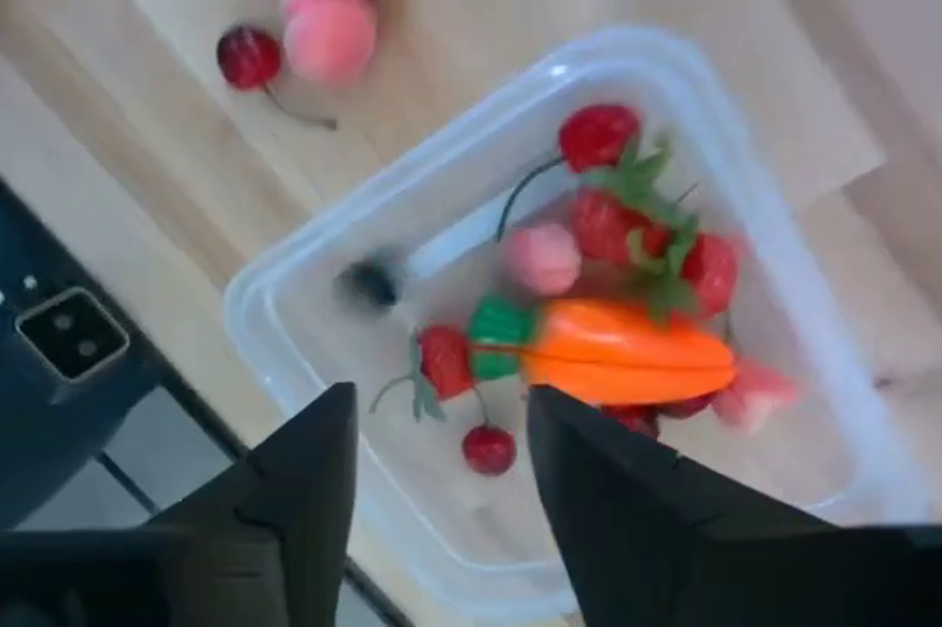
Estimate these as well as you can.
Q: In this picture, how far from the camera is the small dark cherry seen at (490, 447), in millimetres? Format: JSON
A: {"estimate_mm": 258}
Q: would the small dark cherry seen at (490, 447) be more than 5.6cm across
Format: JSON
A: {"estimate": false}
